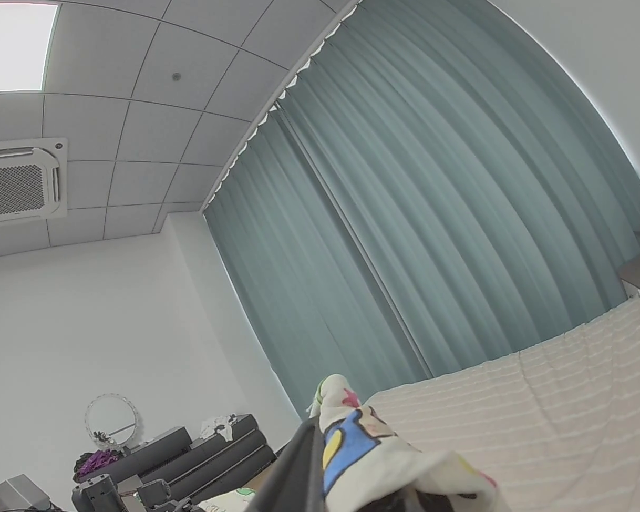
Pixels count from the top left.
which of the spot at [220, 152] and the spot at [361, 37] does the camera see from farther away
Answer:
the spot at [220, 152]
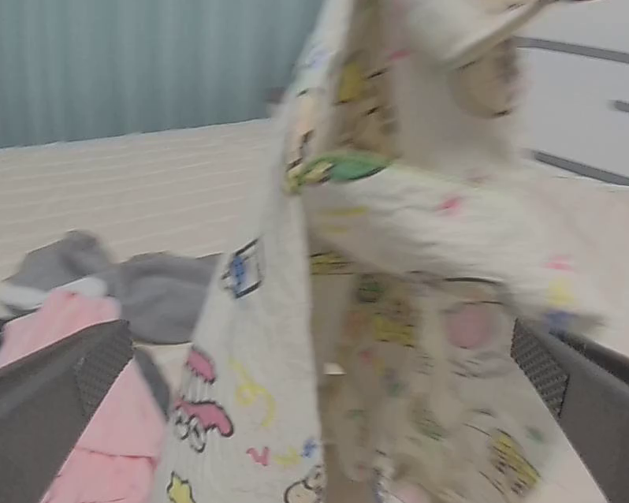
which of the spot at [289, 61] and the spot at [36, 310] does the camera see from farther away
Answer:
the spot at [289, 61]
